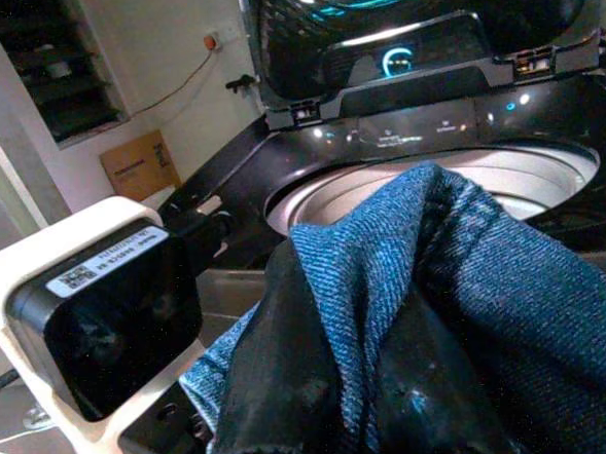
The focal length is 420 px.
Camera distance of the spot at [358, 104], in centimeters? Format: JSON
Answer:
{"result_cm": 64.9}
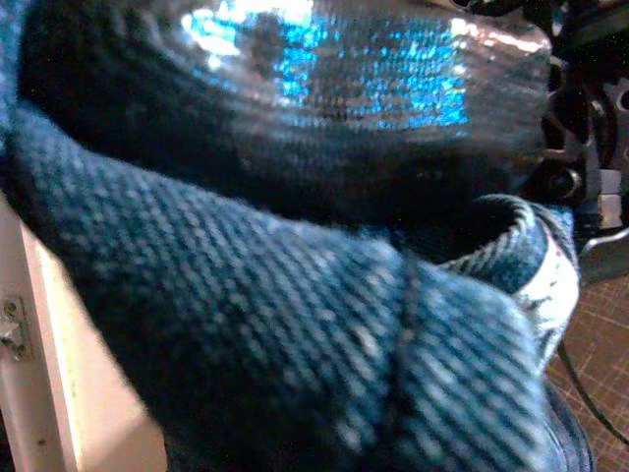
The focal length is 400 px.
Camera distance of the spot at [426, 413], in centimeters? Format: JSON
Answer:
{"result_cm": 5.7}
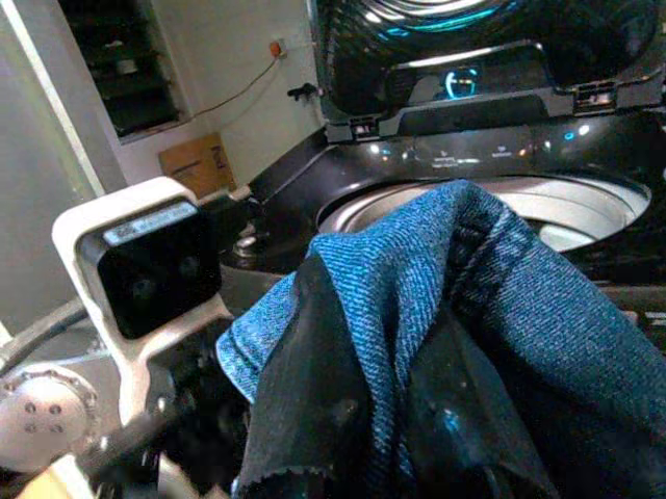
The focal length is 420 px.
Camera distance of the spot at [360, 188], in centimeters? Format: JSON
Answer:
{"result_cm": 72.0}
